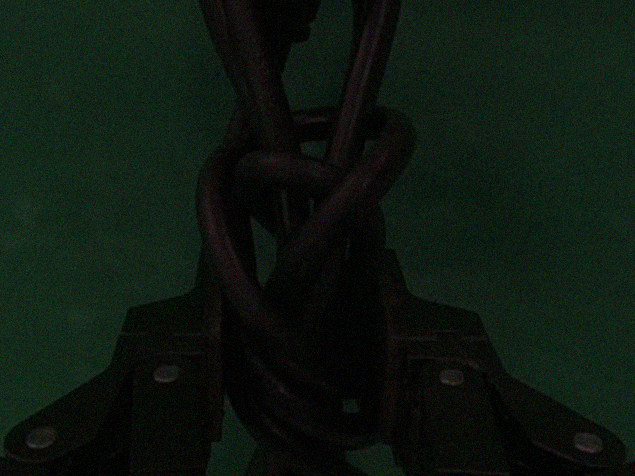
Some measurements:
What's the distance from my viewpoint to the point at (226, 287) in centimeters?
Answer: 14.0 cm
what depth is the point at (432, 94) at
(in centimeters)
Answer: 19.4 cm
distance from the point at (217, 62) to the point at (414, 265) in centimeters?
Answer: 7.0 cm
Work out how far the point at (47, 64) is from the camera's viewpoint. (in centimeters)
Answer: 19.3 cm
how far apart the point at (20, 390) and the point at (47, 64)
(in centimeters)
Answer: 8.4 cm
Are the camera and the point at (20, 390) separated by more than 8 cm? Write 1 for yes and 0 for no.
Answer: 1
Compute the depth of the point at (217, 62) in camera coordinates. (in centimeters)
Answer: 19.3 cm
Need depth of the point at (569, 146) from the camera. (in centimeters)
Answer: 19.5 cm
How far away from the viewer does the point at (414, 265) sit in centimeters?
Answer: 19.6 cm
